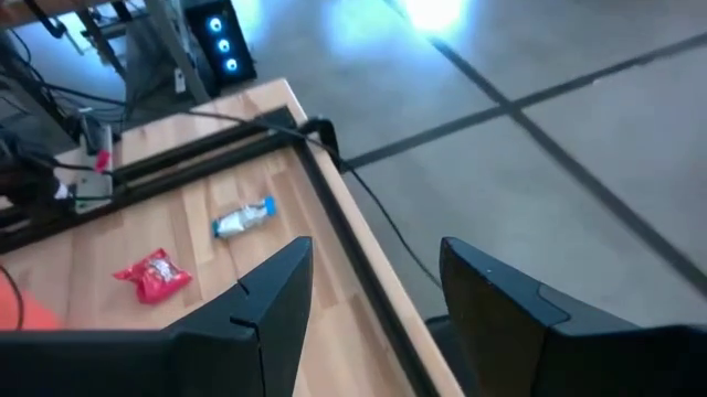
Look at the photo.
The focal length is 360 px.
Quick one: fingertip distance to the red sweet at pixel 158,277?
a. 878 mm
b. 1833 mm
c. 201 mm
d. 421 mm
d

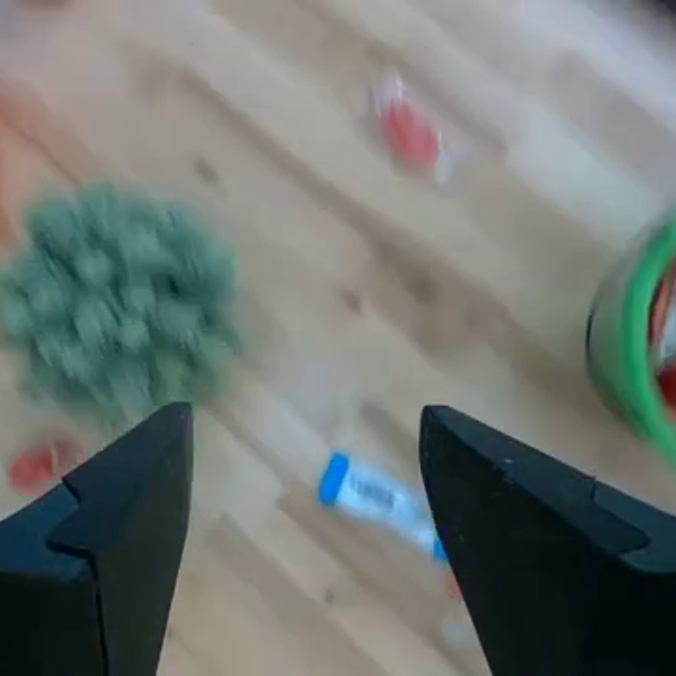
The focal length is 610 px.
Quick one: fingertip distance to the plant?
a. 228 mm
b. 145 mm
a

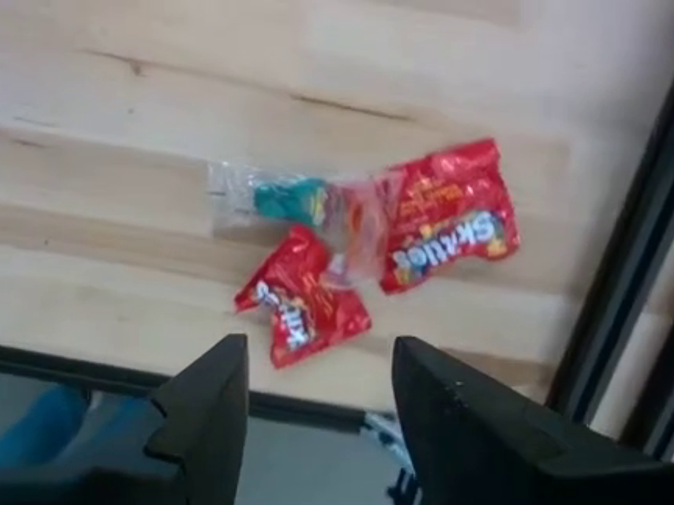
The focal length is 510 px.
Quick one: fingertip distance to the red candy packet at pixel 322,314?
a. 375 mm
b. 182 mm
b

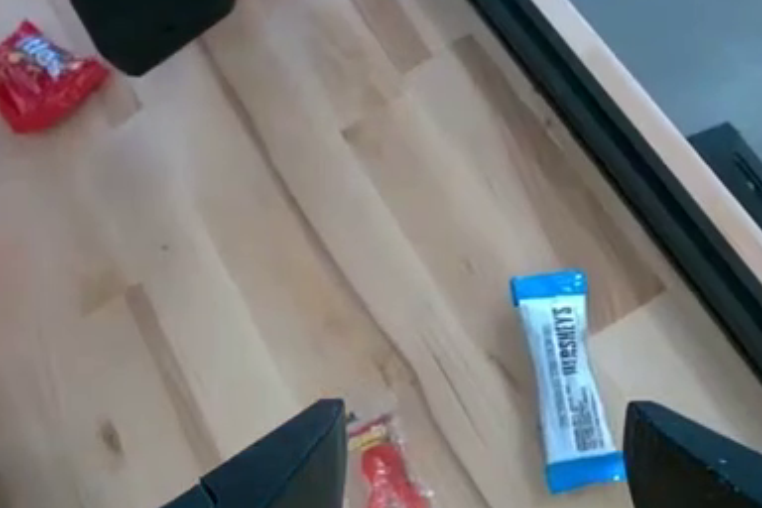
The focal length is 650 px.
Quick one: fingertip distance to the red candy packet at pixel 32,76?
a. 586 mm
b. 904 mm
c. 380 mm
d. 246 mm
c

